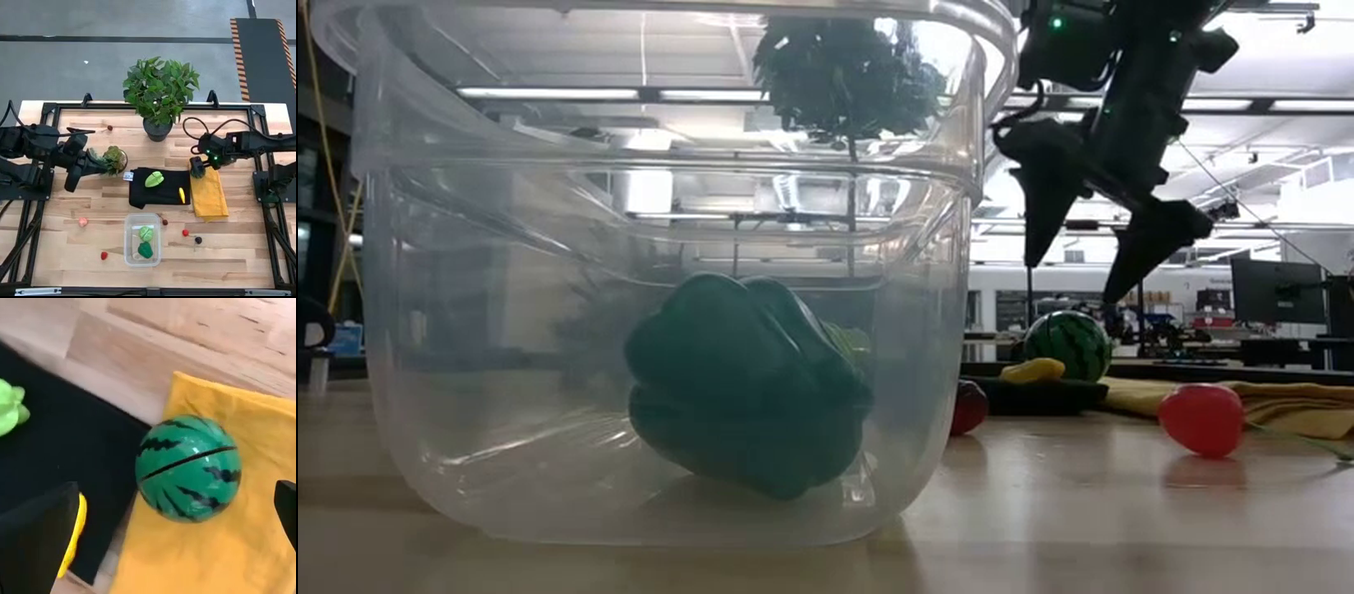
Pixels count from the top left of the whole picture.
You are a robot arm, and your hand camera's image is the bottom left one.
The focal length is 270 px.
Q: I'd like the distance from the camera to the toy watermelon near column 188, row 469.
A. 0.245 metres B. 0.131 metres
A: B
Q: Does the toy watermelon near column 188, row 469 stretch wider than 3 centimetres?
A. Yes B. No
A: A
